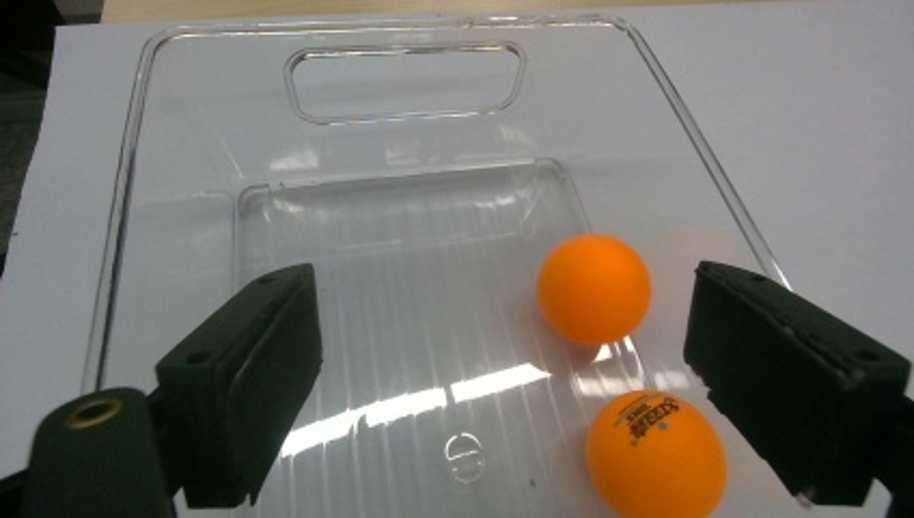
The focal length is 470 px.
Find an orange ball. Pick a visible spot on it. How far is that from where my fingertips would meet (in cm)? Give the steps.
Where the fingertips would meet: pixel (497, 290), depth ≈ 11.4 cm
Orange ball: pixel (656, 450), depth ≈ 13.1 cm
Forward = object depth − fingertip depth = 13.1 − 11.4 = 1.7 cm
Right of the fingertips ≈ 4.7 cm
Down from the fingertips ≈ 4.6 cm
Total distance = √(forward² + right² + down²) = √(1.7² + 4.7² + 4.6²) = 6.8 cm
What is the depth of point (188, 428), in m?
0.065
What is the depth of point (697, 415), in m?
0.139
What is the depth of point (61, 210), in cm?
19.5
